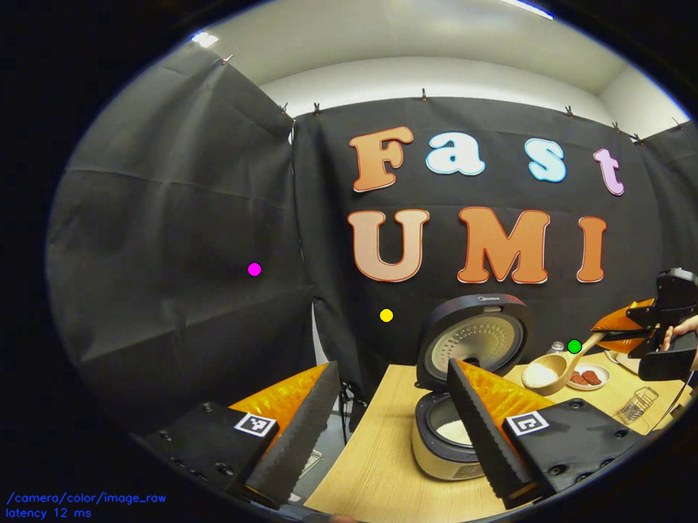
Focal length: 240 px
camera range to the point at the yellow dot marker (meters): 0.94
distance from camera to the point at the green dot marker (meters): 0.57
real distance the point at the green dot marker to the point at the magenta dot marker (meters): 1.33
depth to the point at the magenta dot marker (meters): 0.74
